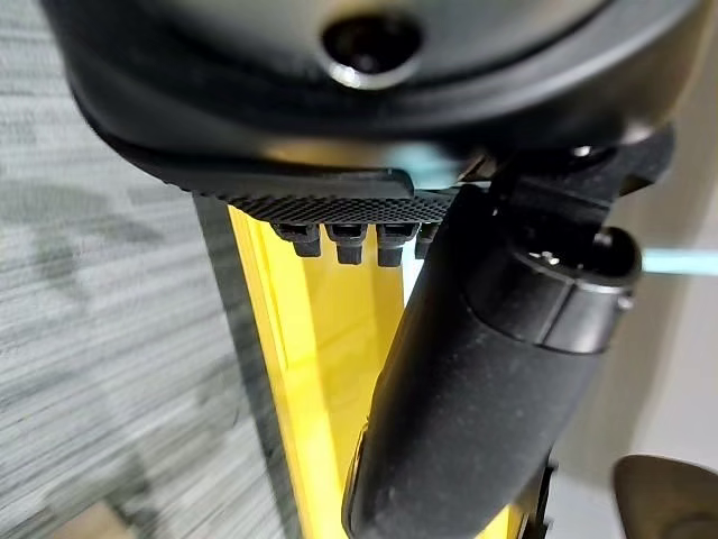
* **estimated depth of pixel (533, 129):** 4.5 cm
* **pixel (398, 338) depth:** 7.5 cm
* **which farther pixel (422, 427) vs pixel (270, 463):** Pixel (270, 463)
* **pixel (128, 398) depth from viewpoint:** 61.4 cm
